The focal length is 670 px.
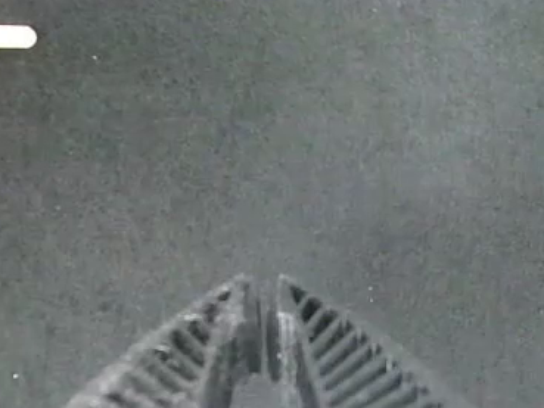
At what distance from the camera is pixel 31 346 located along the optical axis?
0.583 ft

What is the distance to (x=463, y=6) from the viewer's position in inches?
7.95

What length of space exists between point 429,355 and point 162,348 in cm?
10.1

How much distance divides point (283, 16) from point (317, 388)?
126 millimetres

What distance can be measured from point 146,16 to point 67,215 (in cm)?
6.0

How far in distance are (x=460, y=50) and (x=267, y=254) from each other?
8.5 cm

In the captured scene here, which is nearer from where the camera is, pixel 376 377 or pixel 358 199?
pixel 376 377

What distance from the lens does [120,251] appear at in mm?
183

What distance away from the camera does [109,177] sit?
0.185 m

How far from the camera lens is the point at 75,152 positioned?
0.185m

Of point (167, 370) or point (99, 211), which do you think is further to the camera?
point (99, 211)

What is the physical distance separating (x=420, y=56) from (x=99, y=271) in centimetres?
11.1

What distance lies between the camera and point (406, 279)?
0.620 feet

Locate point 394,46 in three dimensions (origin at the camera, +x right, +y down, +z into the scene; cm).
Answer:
(3.6, -4.7, 19.8)

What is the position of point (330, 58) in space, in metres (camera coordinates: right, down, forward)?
(0.017, -0.043, 0.196)

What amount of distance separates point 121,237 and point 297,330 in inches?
3.25

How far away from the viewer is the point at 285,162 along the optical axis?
0.625ft

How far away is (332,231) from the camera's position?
18.9cm

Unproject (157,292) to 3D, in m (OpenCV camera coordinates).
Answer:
(-0.031, 0.024, 0.182)

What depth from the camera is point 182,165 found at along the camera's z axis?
0.188 meters

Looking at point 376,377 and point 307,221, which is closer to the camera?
point 376,377
